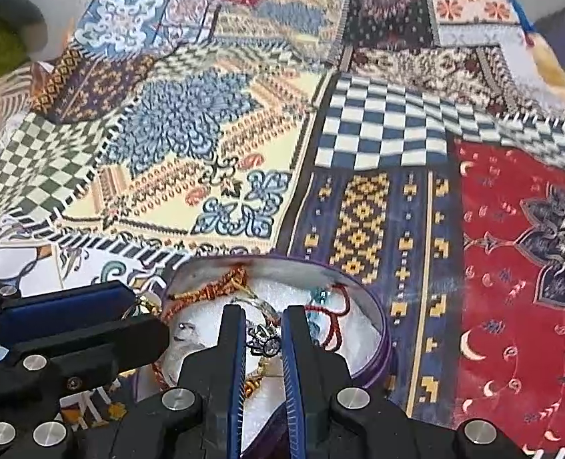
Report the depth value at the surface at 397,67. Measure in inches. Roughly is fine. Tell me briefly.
The surface at 397,67 has a depth from the camera of 19 inches.

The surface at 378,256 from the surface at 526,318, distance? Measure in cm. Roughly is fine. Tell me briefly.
Measured in 3D, the distance from the surface at 378,256 to the surface at 526,318 is 8 centimeters.

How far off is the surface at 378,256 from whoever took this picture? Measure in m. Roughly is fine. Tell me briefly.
The surface at 378,256 lies at roughly 0.20 meters from the camera.

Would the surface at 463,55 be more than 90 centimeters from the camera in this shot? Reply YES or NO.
NO

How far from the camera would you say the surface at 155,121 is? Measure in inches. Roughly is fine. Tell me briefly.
The z-distance from the camera to the surface at 155,121 is 12 inches.

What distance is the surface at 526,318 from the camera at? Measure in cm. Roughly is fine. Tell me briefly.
From where the picture was taken, the surface at 526,318 is about 16 centimeters away.

